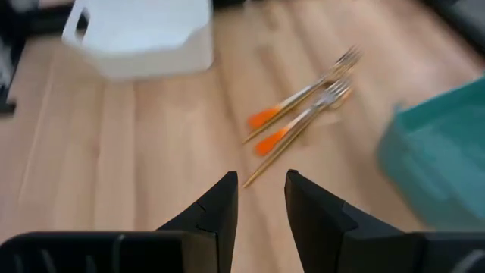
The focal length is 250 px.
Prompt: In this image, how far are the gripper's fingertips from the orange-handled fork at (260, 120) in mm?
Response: Approx. 225 mm

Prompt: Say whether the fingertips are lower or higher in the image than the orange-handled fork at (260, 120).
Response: Lower

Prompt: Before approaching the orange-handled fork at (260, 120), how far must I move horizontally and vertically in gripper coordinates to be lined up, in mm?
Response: 15 mm to the right, then 39 mm down

